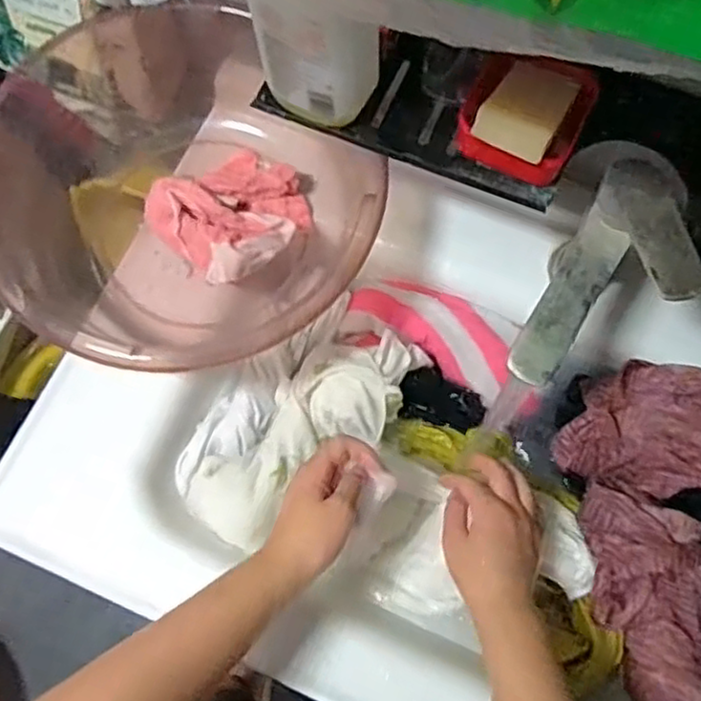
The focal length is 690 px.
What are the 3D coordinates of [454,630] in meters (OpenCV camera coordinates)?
(0.092, 0.248, 0.613)

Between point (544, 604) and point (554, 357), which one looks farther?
point (544, 604)

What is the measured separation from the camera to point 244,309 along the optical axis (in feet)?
2.18

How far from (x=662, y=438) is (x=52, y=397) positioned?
1.794ft

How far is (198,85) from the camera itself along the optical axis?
28.20 inches

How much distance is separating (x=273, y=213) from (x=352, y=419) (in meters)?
0.21

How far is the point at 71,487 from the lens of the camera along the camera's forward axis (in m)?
0.64

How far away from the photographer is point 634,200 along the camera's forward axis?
1.576ft

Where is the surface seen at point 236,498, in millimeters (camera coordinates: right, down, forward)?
(-102, 132, 622)

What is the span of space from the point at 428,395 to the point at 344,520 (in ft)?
0.68

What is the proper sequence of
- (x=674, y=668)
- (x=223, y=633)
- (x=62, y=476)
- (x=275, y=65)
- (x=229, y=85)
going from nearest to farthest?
(x=223, y=633), (x=275, y=65), (x=674, y=668), (x=62, y=476), (x=229, y=85)

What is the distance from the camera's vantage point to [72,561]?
0.63m

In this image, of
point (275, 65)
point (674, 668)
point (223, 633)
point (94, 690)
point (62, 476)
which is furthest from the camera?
point (62, 476)

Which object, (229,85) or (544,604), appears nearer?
(544,604)

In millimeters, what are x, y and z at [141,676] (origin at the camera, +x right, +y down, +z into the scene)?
(-122, 190, 409)

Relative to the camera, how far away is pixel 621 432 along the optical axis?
2.043ft

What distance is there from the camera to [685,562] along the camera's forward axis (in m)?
0.55

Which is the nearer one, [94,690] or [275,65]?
[94,690]

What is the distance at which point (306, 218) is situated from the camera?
678mm

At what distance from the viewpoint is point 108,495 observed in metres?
0.65

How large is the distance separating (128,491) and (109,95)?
0.39 m

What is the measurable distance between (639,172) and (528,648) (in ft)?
1.13

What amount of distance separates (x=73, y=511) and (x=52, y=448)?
0.06 metres
